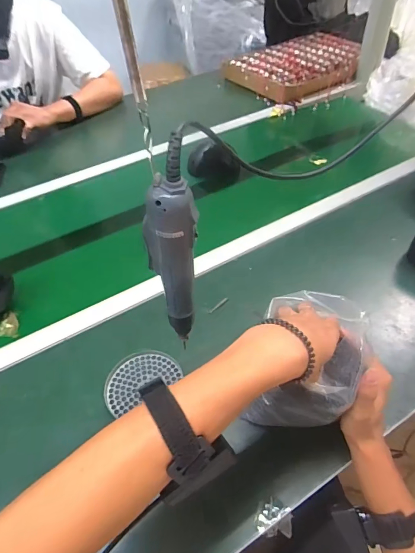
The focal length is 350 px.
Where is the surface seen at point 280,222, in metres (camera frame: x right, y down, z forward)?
(0.163, -0.114, 0.774)

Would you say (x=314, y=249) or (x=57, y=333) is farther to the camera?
(x=314, y=249)

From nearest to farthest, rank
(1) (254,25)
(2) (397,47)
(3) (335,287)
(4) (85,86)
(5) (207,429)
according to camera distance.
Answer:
(5) (207,429), (3) (335,287), (4) (85,86), (2) (397,47), (1) (254,25)

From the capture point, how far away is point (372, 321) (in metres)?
0.591

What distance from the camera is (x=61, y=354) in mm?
569

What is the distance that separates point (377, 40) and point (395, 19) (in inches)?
13.42

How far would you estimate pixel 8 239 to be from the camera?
3.339 ft

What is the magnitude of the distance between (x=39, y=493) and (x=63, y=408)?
1.010ft

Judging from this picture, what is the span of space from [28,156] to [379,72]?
1.147 metres

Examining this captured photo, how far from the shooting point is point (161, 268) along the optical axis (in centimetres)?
33.9

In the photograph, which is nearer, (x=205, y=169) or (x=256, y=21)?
(x=205, y=169)

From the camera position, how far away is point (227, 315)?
61.9 centimetres

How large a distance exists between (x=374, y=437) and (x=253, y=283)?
331 mm

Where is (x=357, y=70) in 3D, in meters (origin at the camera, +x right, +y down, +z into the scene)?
(0.504, -0.679, 1.203)

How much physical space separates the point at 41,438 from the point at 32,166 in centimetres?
78.2

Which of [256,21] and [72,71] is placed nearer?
[72,71]

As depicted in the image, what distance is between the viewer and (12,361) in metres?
0.555

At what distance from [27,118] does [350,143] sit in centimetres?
105.9

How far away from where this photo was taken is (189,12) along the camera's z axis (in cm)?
212.0

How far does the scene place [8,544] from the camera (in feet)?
0.711

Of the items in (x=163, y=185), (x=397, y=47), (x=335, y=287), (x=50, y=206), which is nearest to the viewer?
(x=163, y=185)

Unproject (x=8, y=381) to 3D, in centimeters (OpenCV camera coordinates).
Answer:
(-29.6, 16.0, 53.2)

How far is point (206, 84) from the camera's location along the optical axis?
134.2 centimetres
